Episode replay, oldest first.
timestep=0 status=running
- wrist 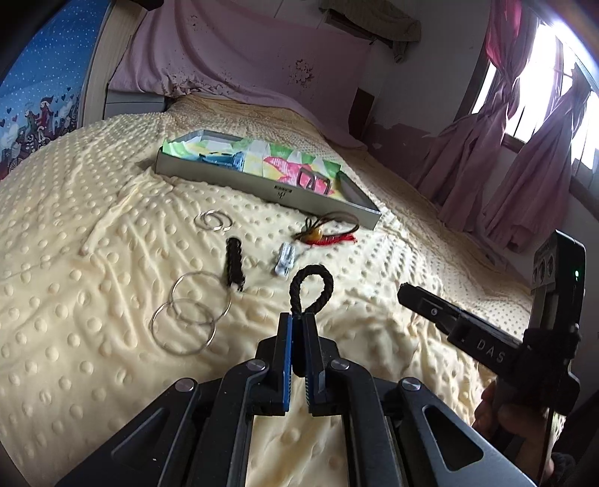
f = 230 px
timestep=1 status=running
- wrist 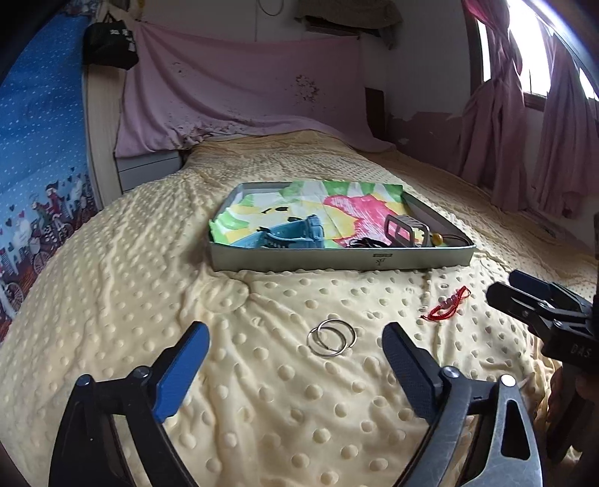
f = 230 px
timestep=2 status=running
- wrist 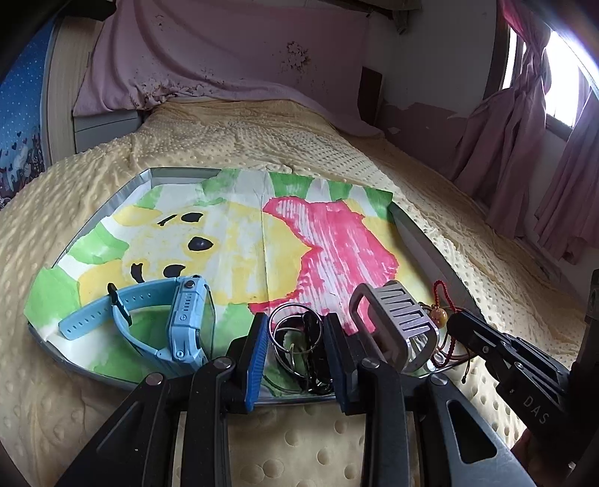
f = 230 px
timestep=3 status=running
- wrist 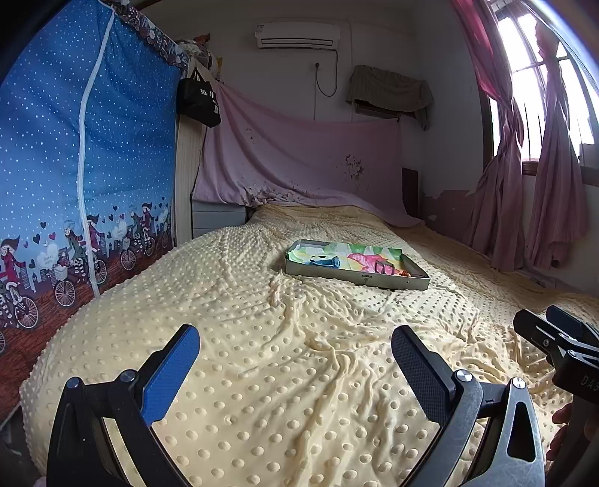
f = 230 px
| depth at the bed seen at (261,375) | 9.5 in |
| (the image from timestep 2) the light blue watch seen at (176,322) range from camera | 3.6 in |
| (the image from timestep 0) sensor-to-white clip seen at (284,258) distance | 8.5 in |
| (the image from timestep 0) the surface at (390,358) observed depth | 6.3 in |
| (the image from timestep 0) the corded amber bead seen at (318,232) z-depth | 10.4 in |
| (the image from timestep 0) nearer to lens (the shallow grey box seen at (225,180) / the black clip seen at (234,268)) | The black clip |
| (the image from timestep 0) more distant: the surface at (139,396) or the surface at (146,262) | The surface at (146,262) |
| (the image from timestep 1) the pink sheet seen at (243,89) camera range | 47.7 in |
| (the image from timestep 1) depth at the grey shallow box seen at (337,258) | 9.2 in |
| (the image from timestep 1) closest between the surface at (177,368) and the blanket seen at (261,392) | The surface at (177,368) |
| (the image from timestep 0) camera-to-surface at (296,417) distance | 4.4 in |
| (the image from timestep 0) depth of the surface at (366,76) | 54.0 in |
